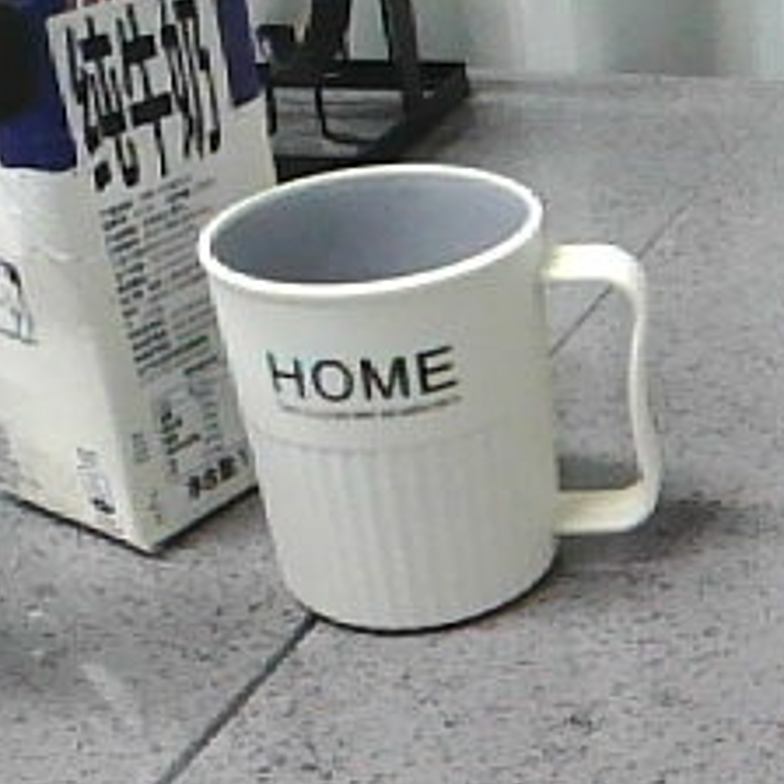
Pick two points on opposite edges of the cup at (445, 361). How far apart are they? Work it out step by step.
True span ≈ 11.2 cm
Endpoints: (397, 167), (505, 598)
Span in pixels = √((505 − 397)² + (598 − 167)²) = 444 px
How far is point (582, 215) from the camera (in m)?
0.68
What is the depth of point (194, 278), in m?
0.46
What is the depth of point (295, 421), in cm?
39.6
